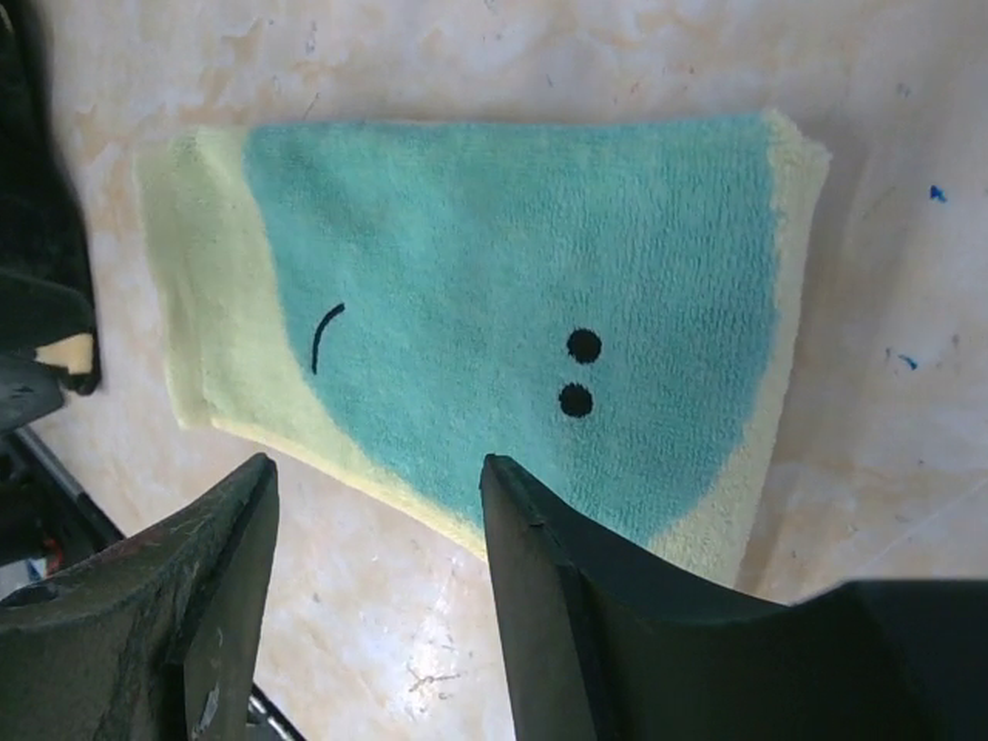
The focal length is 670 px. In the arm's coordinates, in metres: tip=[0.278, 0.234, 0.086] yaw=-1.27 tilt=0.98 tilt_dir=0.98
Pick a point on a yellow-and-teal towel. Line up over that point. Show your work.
Yellow-and-teal towel: pixel (457, 292)
Where the gripper would land: (513, 425)
Error right in the picture ≈ -0.019 m
Error up in the picture ≈ 0.036 m
Picture right, in the arm's axes = (cos(yaw), sin(yaw)) = (cos(-1.27), sin(-1.27)) = (0.296, -0.955)
Picture up, in the arm's axes = (-sin(yaw), cos(yaw)) = (0.955, 0.296)
Move = error right × picture right + error up × picture up = -0.019 × (0.296, -0.955) + 0.036 × (0.955, 0.296) = (0.029, 0.029) m
Target = tip + move = (0.278, 0.234) + (0.029, 0.029) = (0.307, 0.263) m
Distance to move = √(0.029² + 0.029²) = 0.041 m
Lined up before the move (within 0.02 m)? 0.041 ≥ 0.02, so no
